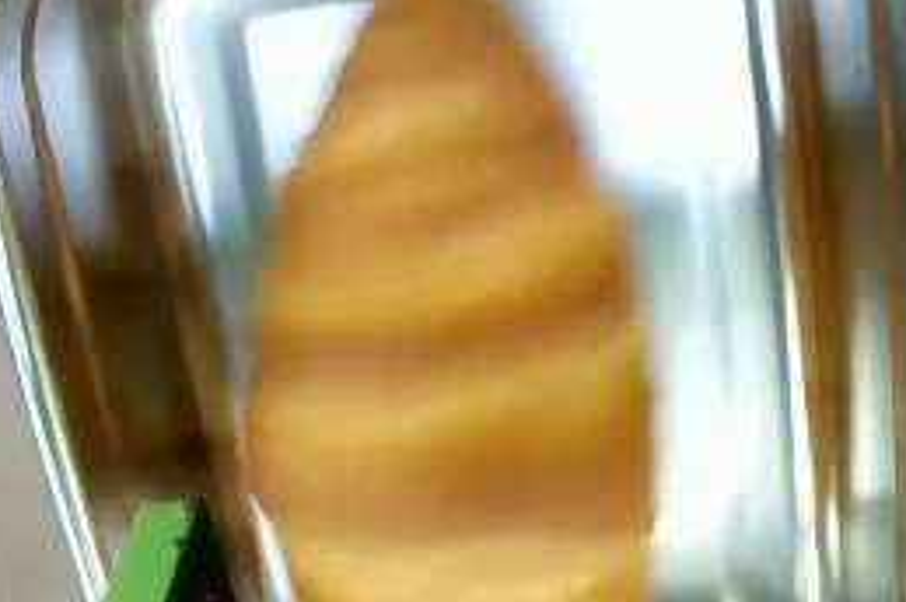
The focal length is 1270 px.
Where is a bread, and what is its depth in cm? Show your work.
Position in the image: (453, 365)
Edge pixels: (253, 372), (645, 372)
Size in the image = 645 − 253 = 392 px
Real size ≈ 5.8 cm
Distance from the camera = focal length × real size ÷ size in the image = 1270 × 5.8 ÷ 392 = 18.8 cm
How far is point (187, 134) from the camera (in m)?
0.20
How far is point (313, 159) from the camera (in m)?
0.18
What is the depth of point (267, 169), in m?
0.20
